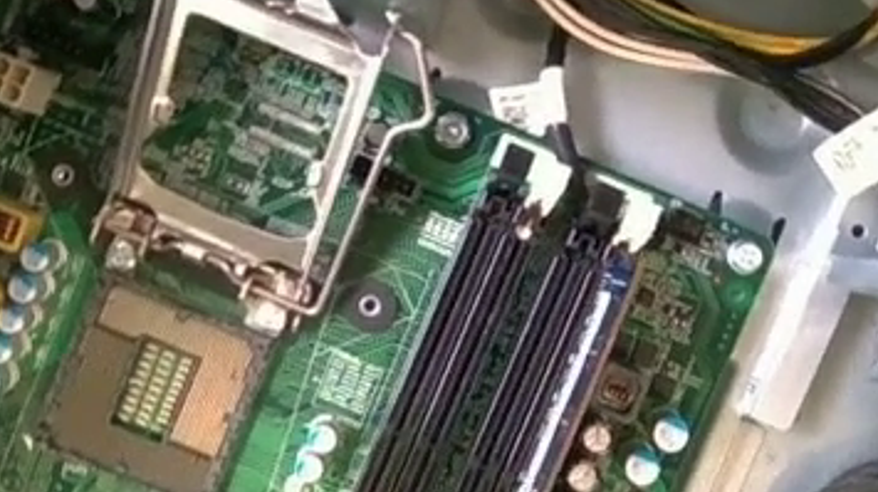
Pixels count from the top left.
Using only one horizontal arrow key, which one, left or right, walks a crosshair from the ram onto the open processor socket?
left
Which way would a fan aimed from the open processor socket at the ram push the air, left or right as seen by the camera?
right
